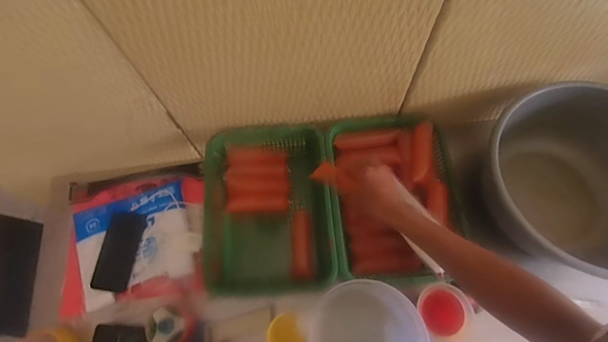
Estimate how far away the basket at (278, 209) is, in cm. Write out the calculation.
Edge pixels: (269, 125), (269, 293)
Real size ~ 37.1 cm
Apparent size = 293 - 125 = 168 px
Focal length ~ 330 px
Depth = focal length * real size / apparent size = 330 * 37.1 / 168 = 72.9 cm
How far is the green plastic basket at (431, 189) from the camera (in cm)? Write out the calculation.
Edge pixels: (395, 116), (395, 277)
Real size ~ 36.0 cm
Apparent size = 277 - 116 = 161 px
Depth = focal length * real size / apparent size = 330 * 36.0 / 161 = 73.8 cm
